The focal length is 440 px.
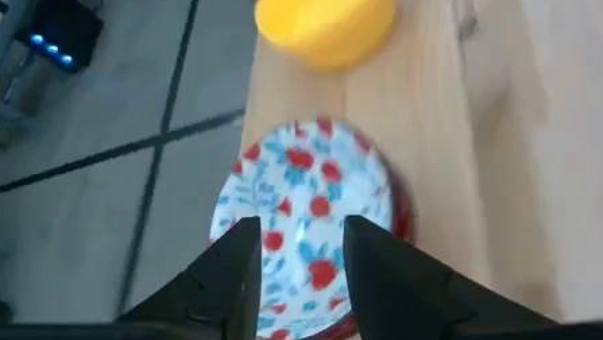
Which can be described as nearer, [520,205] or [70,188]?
[520,205]

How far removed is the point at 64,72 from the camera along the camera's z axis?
331.6cm

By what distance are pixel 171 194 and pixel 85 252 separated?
0.602m

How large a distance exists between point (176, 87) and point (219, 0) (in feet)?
1.973

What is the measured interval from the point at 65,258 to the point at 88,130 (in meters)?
0.876

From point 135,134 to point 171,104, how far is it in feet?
0.933

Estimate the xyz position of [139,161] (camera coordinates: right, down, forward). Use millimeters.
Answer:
(-855, -46, 2241)

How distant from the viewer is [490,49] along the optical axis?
482 millimetres

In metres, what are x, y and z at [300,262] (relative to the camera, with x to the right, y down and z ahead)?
(-0.001, 0.052, 0.248)

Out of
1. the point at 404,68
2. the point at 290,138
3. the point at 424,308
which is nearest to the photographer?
the point at 424,308

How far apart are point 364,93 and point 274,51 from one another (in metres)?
0.127

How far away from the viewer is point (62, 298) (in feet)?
6.821

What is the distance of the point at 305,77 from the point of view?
395 millimetres

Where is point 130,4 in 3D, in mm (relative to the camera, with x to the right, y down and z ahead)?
(-1306, -1260, 3200)

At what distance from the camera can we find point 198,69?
2.326 m

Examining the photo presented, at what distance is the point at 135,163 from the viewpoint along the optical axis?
2.252 meters

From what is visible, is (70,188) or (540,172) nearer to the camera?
(540,172)

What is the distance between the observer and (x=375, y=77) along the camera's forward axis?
35.2 centimetres

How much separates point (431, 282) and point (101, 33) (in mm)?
3735

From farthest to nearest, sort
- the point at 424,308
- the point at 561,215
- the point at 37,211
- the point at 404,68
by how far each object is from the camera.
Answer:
the point at 37,211, the point at 561,215, the point at 404,68, the point at 424,308

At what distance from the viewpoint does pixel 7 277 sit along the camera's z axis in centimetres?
243.6

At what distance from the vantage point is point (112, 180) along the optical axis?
229.5cm
